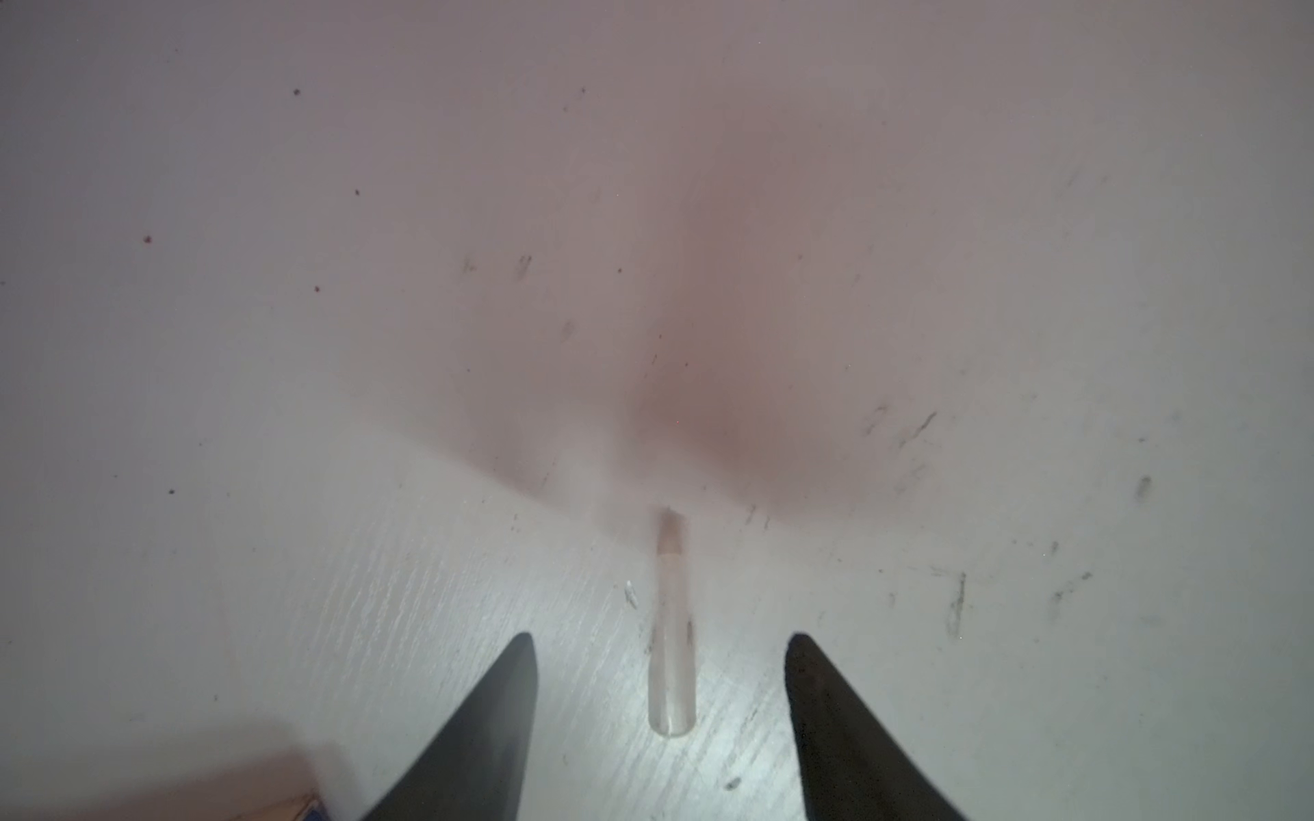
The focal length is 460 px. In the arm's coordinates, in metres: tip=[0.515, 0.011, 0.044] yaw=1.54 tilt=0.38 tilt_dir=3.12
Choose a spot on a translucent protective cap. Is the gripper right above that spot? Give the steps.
Translucent protective cap: at (666, 639)
Going straight down, the gripper lands at: (659, 595)
Error right in the image ≈ 0.002 m
Error up in the image ≈ -0.012 m
Image right, in the arm's axes = (cos(yaw), sin(yaw)) = (cos(1.54), sin(1.54)) = (0.031, 1.000)
Image up, in the arm's axes = (-sin(yaw), cos(yaw)) = (-1.000, 0.031)
Move = error right * image right + error up * image up = 0.002 * (0.031, 1.000) + (-0.012) * (-1.000, 0.031) = (0.012, 0.002) m
Target = tip + move = (0.515, 0.011) + (0.012, 0.002) = (0.527, 0.013) m
Length of the move = sqrt(0.012^2 + 0.002^2) = 0.012 m
Lined up (within 0.02 m)? 0.012 < 0.02, so yes
